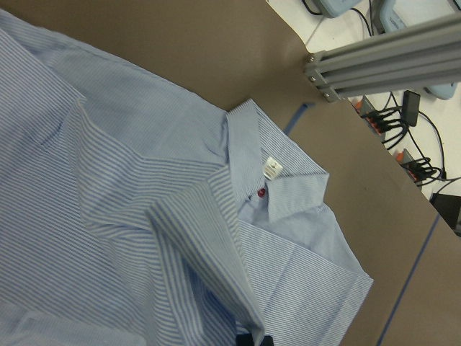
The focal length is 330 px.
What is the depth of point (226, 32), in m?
0.385
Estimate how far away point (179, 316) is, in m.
0.165
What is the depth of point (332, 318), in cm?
50.2
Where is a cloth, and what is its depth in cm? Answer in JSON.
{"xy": [142, 228], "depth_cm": 21.2}
